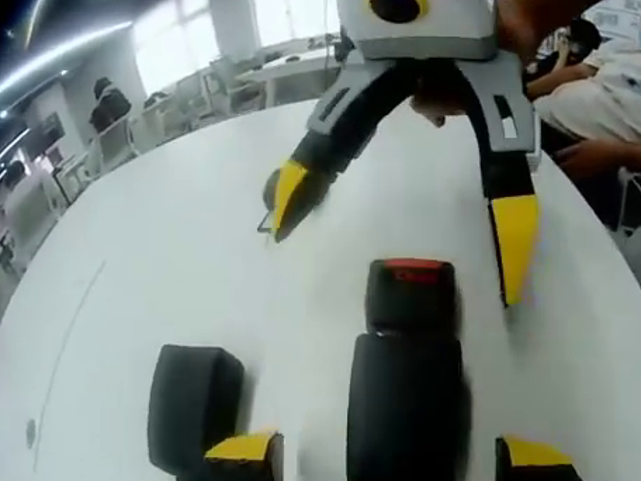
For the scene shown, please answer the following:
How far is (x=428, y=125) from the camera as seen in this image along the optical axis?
0.381 metres

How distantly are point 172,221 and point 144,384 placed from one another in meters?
0.209

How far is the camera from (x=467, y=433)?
0.108 meters

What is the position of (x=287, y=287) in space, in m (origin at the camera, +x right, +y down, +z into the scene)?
(-0.024, 0.032, 0.208)

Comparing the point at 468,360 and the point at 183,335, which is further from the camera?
the point at 183,335

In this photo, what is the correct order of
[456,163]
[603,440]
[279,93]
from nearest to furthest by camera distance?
[603,440]
[456,163]
[279,93]

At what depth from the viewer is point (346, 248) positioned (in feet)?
0.732

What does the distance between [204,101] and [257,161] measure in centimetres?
315.3

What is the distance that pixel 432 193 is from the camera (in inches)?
10.02

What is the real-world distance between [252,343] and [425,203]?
0.178 metres

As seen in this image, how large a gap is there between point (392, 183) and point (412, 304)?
0.531 ft

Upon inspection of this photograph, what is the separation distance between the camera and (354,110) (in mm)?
173

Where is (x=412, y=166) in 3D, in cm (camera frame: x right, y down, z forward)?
(9.3, -8.0, 29.6)

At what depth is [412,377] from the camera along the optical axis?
0.110 m

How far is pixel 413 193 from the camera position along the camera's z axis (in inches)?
10.23

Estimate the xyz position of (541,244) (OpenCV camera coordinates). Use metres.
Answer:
(0.168, -0.004, 0.184)

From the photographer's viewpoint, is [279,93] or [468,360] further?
[279,93]

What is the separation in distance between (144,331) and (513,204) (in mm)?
274

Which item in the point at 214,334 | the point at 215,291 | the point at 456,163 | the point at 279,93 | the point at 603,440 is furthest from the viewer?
the point at 279,93

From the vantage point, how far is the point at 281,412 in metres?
0.141

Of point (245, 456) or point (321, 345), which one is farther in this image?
point (321, 345)

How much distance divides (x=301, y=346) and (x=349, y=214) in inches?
4.91

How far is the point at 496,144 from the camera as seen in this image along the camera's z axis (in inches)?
4.70
